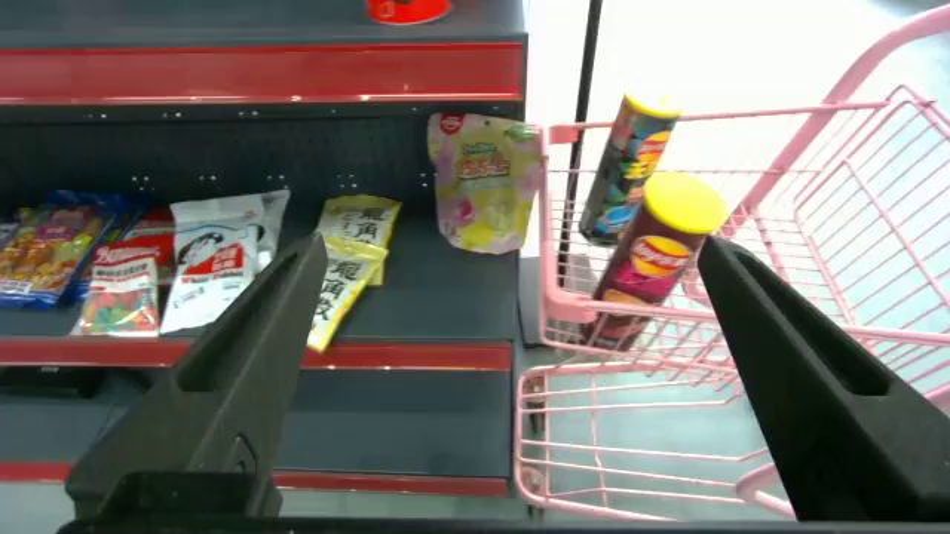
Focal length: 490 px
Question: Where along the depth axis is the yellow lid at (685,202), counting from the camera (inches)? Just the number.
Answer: 15.8

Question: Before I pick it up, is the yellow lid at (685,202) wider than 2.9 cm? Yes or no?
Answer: yes

